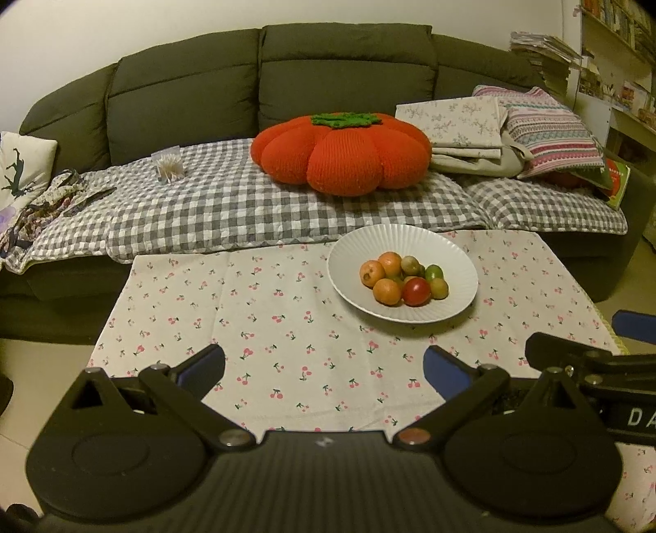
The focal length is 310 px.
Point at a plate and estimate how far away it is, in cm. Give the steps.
Location: (363, 245)
Endpoints: (329, 255), (476, 292)
Size in the image = √((476 − 329)² + (292 − 255)²) = 152 px
Real size ≈ 20.9 cm
Distance from the camera = focal length × real size / size in the image = 310 × 20.9 / 152 = 42.6 cm
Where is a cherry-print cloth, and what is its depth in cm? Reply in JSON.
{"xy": [310, 363], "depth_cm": 33.7}
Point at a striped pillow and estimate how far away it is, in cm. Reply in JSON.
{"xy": [561, 143], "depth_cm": 54.5}
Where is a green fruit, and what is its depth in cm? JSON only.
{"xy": [433, 271], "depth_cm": 40.2}
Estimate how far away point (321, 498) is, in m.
0.043
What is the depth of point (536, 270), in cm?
44.1
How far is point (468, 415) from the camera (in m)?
0.067
